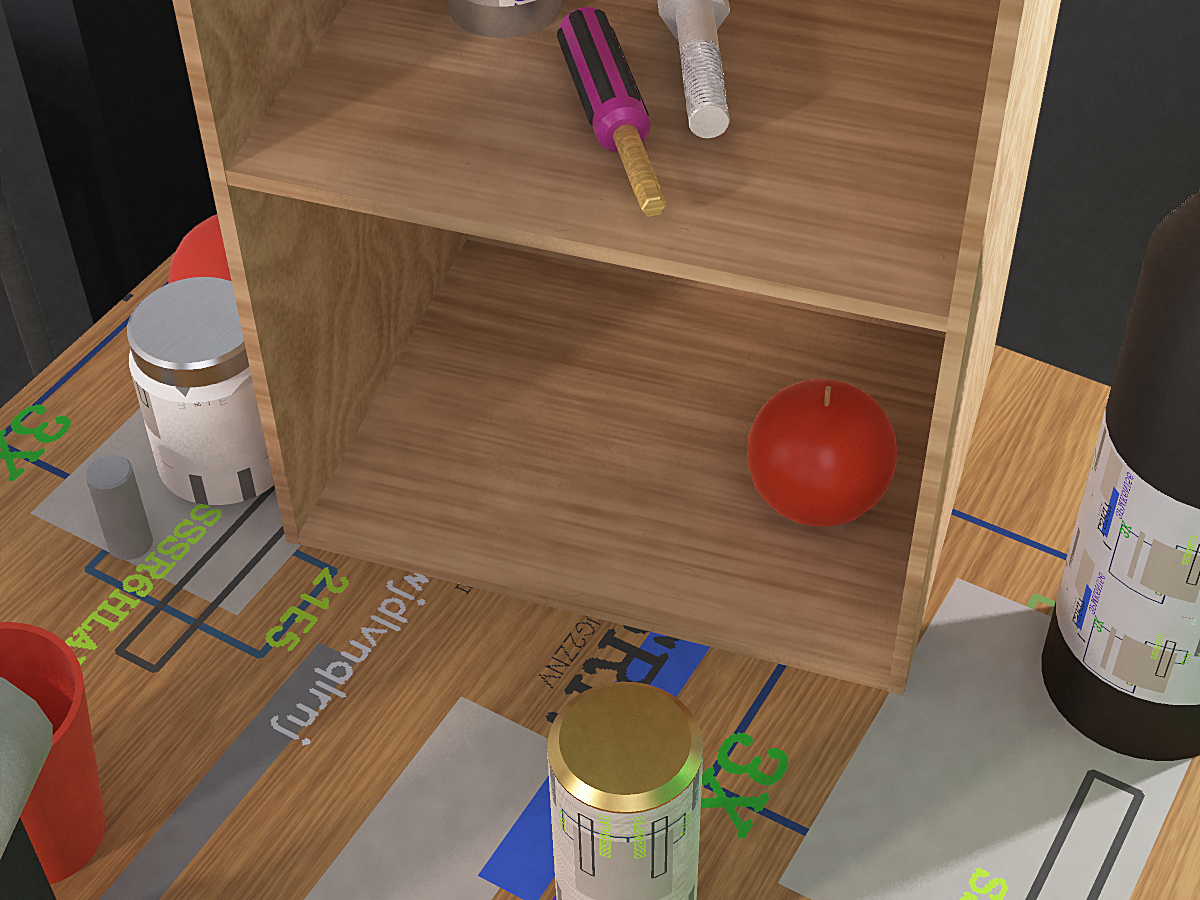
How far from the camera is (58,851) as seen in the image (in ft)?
2.424

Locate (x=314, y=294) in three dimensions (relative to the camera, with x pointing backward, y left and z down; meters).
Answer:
(-0.826, 0.125, -0.068)

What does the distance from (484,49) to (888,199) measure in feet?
0.598

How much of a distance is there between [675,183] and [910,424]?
25.5 cm

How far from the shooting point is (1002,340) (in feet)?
7.296

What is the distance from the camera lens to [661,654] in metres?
0.829

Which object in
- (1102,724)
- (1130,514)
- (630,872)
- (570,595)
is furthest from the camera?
(570,595)

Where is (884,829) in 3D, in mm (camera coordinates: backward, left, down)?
(-767, -116, 154)

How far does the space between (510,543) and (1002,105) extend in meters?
0.358

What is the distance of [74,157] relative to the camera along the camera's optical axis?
6.378ft

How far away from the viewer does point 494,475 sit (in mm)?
894

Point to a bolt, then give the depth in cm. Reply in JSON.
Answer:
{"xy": [700, 61], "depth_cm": 72.5}

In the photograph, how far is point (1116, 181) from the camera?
2422 millimetres

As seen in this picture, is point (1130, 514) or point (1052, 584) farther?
point (1052, 584)

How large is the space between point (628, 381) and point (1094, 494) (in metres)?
0.279

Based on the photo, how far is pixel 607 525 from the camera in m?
0.871

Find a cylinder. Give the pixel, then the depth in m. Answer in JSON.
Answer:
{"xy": [119, 507], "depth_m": 0.843}

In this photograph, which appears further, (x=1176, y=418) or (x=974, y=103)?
(x=974, y=103)

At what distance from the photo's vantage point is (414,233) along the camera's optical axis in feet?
3.055
